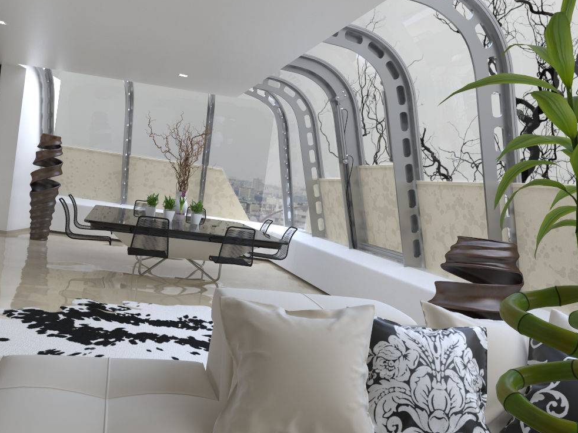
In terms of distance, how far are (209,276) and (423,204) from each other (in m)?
3.21

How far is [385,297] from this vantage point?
5.92 meters

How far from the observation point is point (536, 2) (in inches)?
154

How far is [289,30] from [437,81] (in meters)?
1.65

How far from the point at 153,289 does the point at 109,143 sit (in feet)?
16.6

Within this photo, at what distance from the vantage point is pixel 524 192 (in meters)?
4.42

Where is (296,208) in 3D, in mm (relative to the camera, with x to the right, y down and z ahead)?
(144, -156, 10623)

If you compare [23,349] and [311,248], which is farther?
[311,248]

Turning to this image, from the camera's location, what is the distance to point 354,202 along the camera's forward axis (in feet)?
24.4

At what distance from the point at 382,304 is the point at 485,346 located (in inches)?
26.8

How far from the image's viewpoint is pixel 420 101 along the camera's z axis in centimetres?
578

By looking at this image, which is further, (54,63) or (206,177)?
(206,177)

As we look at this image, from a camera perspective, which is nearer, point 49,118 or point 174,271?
point 174,271

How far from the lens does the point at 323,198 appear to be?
888 centimetres

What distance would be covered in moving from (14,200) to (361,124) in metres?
6.31

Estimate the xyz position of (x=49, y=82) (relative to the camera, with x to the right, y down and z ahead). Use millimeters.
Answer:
(-4527, -2536, 9867)

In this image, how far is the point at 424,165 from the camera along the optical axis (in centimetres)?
592

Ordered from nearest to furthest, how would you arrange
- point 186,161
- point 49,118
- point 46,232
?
point 186,161, point 46,232, point 49,118

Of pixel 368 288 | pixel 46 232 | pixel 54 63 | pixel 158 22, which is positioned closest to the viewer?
pixel 158 22

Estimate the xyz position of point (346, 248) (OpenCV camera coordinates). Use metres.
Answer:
(0.84, 0.47, 7.67)

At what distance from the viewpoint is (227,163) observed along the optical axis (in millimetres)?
10537

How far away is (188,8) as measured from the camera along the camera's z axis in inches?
186

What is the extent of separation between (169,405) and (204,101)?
8690 mm
